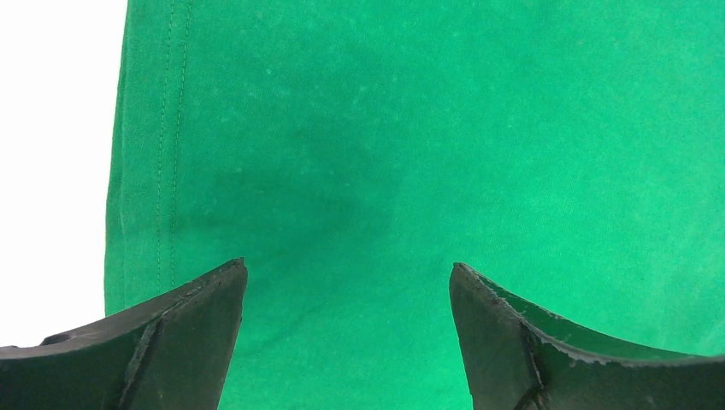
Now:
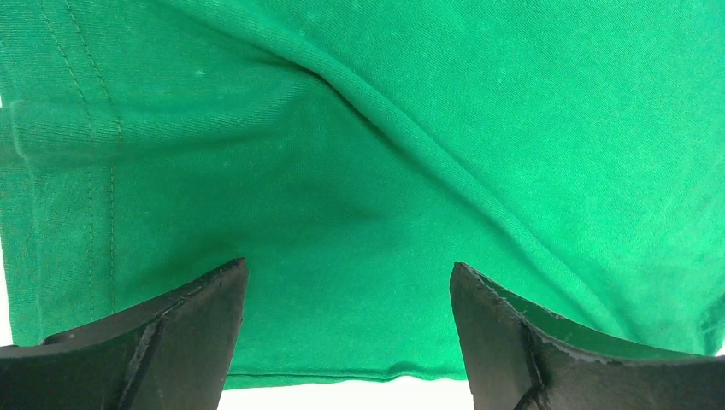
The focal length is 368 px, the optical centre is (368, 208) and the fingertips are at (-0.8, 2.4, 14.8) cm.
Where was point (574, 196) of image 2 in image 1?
[586, 221]
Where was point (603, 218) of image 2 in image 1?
[619, 242]
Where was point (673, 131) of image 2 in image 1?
[684, 163]
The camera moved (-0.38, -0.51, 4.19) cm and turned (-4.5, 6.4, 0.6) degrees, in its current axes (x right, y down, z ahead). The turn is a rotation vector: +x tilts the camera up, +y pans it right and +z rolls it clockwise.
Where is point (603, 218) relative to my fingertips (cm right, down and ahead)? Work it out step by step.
Same point in image 1: (619, 242)
Lens distortion: small
Corrected for the turn = (619, 242) rotated by (4.5, -6.4, -0.6) degrees = (562, 209)
Parallax in x = 562 − 603 = -41 px
Pixels from centre = 562 − 368 = 194 px
Depth = (focal length × move right − pixels from centre × move ahead) / parallax = (368 × (-0.38) − 194 × 4.19) / (-41) = (-139.84 − 812.86) / (-41) = -952.7 / (-41) = 23.2 cm
Right of the camera ≈ 15.0 cm
Down from the camera ≈ 0.6 cm
From the fingertips = (right, down, depth) − fingertips = (15.0, 0.6, 23.2) − (-0.8, 2.4, 14.8) = (15.8, -1.8, 8.4) cm
Between the fingers? no
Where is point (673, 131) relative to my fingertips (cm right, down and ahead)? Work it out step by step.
Same point in image 1: (684, 163)
Lens distortion: small
Corrected for the turn = (684, 163) rotated by (4.5, -6.4, -0.6) degrees = (621, 135)
Parallax in x = 621 − 673 = -52 px
Pixels from centre = 621 − 368 = 253 px
Depth = (focal length × move right − pixels from centre × move ahead) / parallax = (368 × (-0.38) − 253 × 4.19) / (-52) = (-139.84 − 1060.07) / (-52) = -1199.91 / (-52) = 23.1 cm
Right of the camera ≈ 19.4 cm
Down from the camera ≈ -4.9 cm
From the fingertips = (right, down, depth) − fingertips = (19.4, -4.9, 23.1) − (-0.8, 2.4, 14.8) = (20.2, -7.3, 8.3) cm
Between the fingers? no
